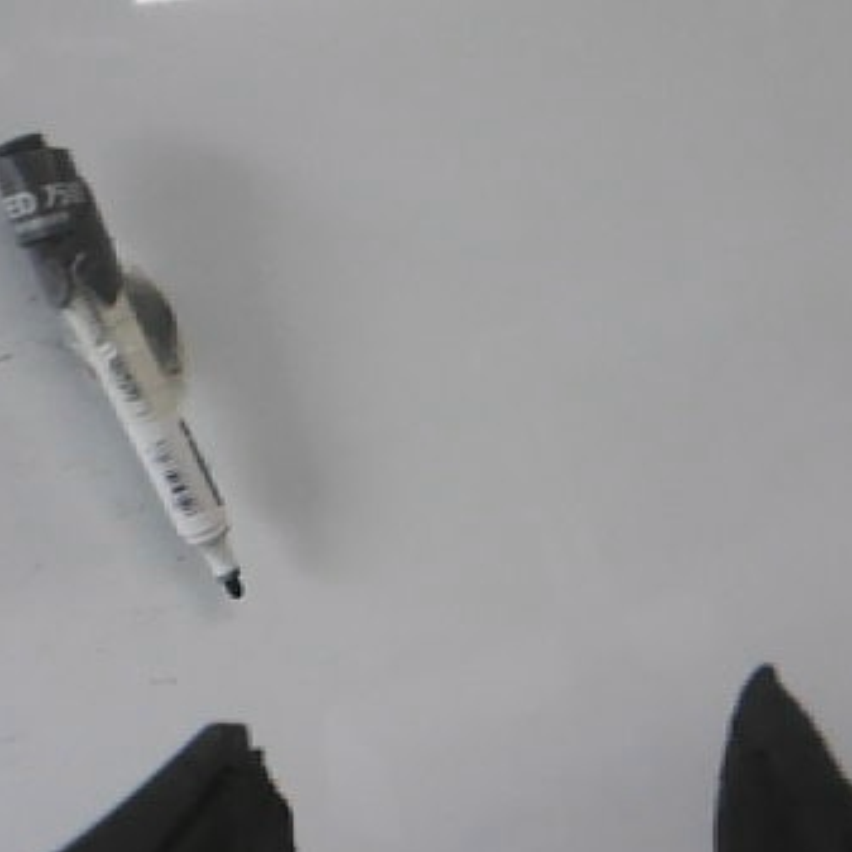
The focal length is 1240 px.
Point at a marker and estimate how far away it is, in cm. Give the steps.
Pixel: (115, 317)
Edge pixels: (11, 142), (224, 506)
Apparent size = √((224 - 11)² + (506 - 142)²) = 422 px
Physical size ≈ 11.0 cm
Distance from the camera = focal length · physical size / apparent size = 1240 · 11.0 / 422 = 32.3 cm
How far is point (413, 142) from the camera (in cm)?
35.5
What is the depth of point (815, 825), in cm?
9.8
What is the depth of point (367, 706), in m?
0.409
